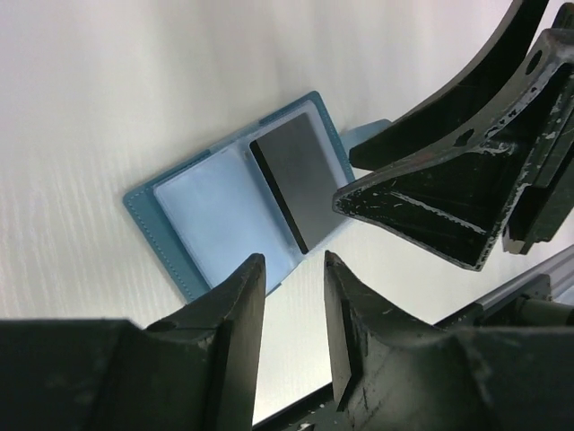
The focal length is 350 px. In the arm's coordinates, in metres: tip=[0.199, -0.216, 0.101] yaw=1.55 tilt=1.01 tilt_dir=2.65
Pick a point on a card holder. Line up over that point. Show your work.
Card holder: pixel (143, 202)
Where the gripper would land: (222, 246)
Gap right in the picture ≈ -0.043 m
Gap up in the picture ≈ 0.026 m
Picture right, in the arm's axes = (cos(yaw), sin(yaw)) = (cos(1.55), sin(1.55)) = (0.021, 1.000)
Picture up, in the arm's axes = (-sin(yaw), cos(yaw)) = (-1.000, 0.021)
Move = gap right × picture right + gap up × picture up = -0.043 × (0.021, 1.000) + 0.026 × (-1.000, 0.021) = (-0.027, -0.042) m
New position = tip + move = (0.199, -0.216) + (-0.027, -0.042) = (0.172, -0.258) m
Distance to move = √((-0.027)² + (-0.042)²) = 0.050 m
Already lined up (within 0.02 m)? 0.050 ≥ 0.02, so no
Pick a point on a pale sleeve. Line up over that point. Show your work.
Pale sleeve: pixel (202, 202)
Where the gripper would land: (222, 246)
Gap right in the picture ≈ -0.012 m
Gap up in the picture ≈ 0.027 m
Picture right, in the arm's axes = (cos(yaw), sin(yaw)) = (cos(1.55), sin(1.55)) = (0.021, 1.000)
Picture up, in the arm's axes = (-sin(yaw), cos(yaw)) = (-1.000, 0.021)
Move = gap right × picture right + gap up × picture up = -0.012 × (0.021, 1.000) + 0.027 × (-1.000, 0.021) = (-0.027, -0.011) m
New position = tip + move = (0.199, -0.216) + (-0.027, -0.011) = (0.172, -0.227) m
Distance to move = √((-0.027)² + (-0.011)²) = 0.029 m
Already lined up (within 0.02 m)? 0.029 ≥ 0.02, so no
